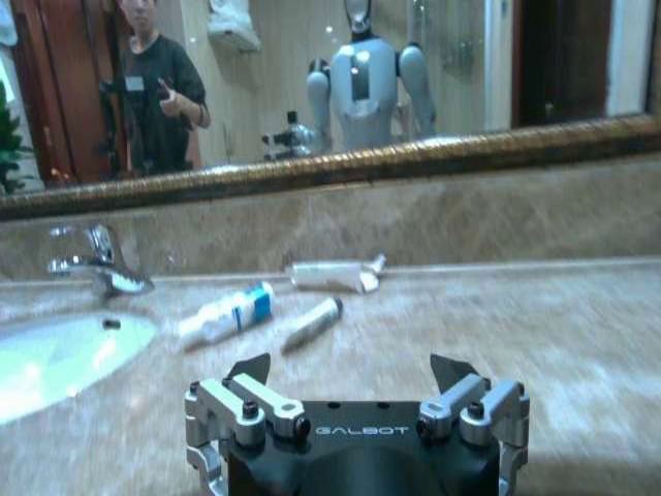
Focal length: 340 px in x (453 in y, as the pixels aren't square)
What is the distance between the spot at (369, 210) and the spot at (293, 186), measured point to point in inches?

Close to 6.1 inches.

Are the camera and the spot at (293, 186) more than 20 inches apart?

Yep

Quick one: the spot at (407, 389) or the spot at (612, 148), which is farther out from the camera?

Farther: the spot at (612, 148)

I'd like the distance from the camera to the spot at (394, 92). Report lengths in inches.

52.9 inches, roughly.

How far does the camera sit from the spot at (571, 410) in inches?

I'd estimate 11.9 inches.

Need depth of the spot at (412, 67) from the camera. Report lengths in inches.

It's 51.4 inches away.

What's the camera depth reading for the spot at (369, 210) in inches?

Looks like 25.5 inches.

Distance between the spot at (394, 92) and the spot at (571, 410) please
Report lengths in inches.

I'd say 47.2 inches.

